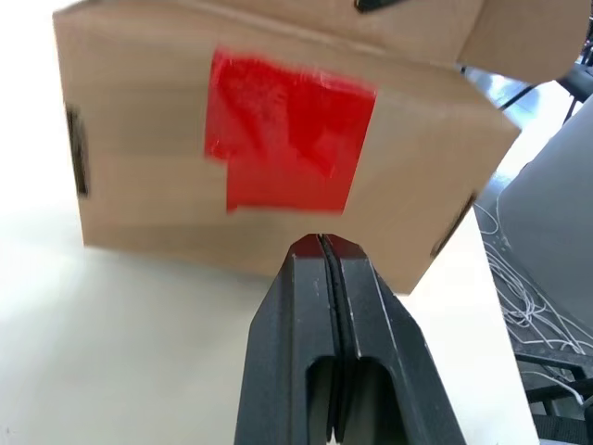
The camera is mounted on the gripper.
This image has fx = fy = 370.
Looking at the point at (118, 182) and the point at (334, 325), the one further back is the point at (118, 182).
In this image, the point at (442, 169) is behind the point at (82, 45) by roughly 24 mm.
Looking at the point at (100, 107) and the point at (322, 286), what sits nearer the lens is the point at (322, 286).
The distance between the camera and the point at (75, 108) comes out to 94 mm.
